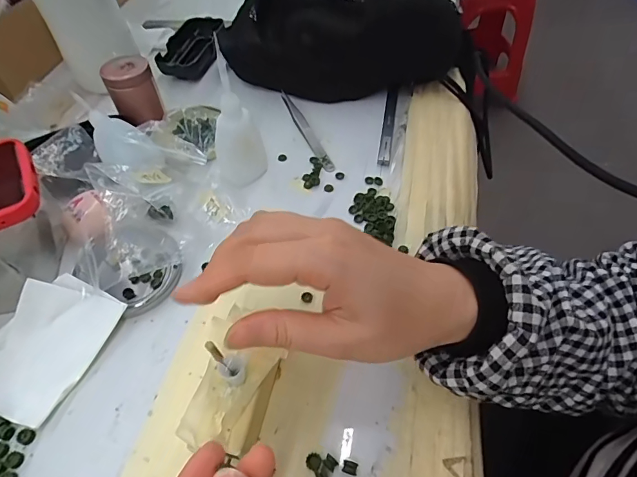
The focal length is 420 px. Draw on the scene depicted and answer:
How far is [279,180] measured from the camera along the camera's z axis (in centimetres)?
38.6

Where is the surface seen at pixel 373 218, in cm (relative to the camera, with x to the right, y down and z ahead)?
(4.5, -1.7, 34.4)

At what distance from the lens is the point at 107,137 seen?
1.208ft

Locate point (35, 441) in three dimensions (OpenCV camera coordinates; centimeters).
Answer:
(-17.0, 12.2, 25.1)

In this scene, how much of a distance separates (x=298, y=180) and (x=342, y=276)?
8.05 inches

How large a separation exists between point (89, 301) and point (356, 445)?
0.202 meters

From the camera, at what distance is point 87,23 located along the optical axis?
16.87 inches

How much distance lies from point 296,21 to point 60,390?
1.229 feet

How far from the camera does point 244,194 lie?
0.367 m

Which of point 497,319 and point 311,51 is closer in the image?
point 497,319

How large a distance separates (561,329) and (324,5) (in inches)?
14.18

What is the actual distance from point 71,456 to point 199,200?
207 millimetres

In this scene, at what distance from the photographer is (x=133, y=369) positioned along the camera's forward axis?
0.915 ft

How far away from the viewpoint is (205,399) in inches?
9.19

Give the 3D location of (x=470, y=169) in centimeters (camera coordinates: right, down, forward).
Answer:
(14.0, -6.4, 38.5)

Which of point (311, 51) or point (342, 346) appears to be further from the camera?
point (311, 51)

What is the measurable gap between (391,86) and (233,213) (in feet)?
0.743

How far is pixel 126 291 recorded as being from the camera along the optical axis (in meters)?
0.311

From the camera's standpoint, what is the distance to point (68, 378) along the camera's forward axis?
0.884 ft

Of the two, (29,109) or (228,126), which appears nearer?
(228,126)

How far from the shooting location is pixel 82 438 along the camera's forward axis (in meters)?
0.253

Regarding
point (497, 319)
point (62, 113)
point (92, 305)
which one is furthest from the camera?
point (62, 113)

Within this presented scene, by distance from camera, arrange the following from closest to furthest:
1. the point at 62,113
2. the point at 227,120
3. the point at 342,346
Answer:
1. the point at 342,346
2. the point at 227,120
3. the point at 62,113
